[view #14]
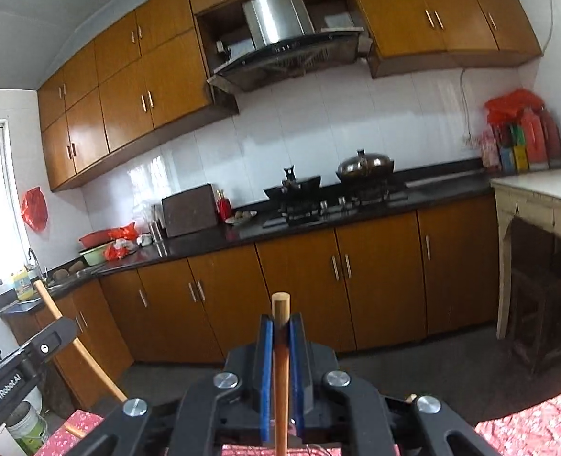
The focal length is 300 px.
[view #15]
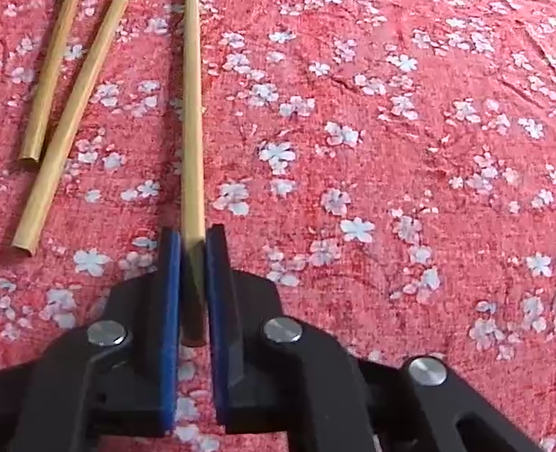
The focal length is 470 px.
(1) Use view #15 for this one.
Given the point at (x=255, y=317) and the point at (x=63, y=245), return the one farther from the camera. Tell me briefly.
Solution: That would be the point at (x=63, y=245).
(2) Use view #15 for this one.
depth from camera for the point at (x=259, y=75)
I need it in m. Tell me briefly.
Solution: 0.17m or so.
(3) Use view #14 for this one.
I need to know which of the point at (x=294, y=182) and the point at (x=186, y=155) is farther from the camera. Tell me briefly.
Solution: The point at (x=186, y=155) is more distant.
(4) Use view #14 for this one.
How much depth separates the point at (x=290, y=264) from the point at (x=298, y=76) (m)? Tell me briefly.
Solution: by 0.33m
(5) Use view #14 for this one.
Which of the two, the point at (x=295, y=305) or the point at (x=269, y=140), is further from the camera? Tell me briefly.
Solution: The point at (x=269, y=140) sits farther back.
